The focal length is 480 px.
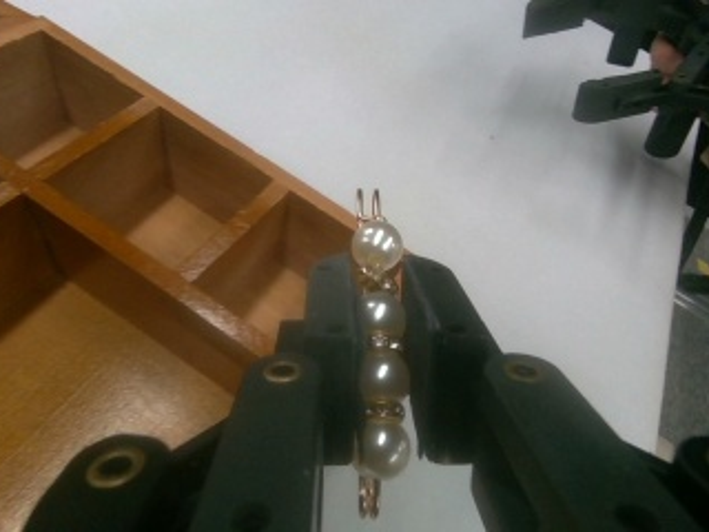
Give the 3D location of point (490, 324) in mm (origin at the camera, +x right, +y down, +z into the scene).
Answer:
(69, 30, 248)

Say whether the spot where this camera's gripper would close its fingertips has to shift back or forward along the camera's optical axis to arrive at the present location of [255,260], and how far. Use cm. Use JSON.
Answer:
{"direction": "forward", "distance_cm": 8.4}

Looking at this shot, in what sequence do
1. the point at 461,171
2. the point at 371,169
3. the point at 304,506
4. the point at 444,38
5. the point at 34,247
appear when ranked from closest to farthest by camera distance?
1. the point at 304,506
2. the point at 34,247
3. the point at 371,169
4. the point at 461,171
5. the point at 444,38

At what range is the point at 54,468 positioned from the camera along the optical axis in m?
0.155

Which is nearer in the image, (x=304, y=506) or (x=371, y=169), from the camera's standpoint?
(x=304, y=506)

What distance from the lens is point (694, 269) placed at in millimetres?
1438

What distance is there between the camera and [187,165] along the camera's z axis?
0.208m

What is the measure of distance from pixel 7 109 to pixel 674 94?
0.319 metres

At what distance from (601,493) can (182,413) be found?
15.9cm

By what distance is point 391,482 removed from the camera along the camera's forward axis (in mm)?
190

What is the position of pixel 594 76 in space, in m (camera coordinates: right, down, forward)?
(0.210, -0.166, 0.430)

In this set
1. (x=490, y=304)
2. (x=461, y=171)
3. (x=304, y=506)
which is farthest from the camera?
(x=461, y=171)

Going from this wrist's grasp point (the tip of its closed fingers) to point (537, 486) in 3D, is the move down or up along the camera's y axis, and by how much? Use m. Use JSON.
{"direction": "down", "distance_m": 0.017}

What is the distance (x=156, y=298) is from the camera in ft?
0.510

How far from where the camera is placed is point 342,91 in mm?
312

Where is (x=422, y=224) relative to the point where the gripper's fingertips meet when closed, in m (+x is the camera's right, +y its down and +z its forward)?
(0.034, -0.030, 0.157)

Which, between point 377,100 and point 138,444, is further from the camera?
point 377,100

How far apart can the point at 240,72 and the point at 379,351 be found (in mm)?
254

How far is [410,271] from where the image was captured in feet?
0.328

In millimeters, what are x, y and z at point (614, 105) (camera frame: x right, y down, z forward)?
(137, -85, 260)

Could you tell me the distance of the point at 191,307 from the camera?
0.147 metres

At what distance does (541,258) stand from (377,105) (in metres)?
0.141

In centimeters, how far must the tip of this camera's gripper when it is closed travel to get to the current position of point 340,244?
8.3

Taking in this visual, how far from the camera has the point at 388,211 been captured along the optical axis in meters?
0.268

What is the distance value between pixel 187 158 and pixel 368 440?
0.534 ft

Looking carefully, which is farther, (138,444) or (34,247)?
(34,247)

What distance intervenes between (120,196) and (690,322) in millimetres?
1541
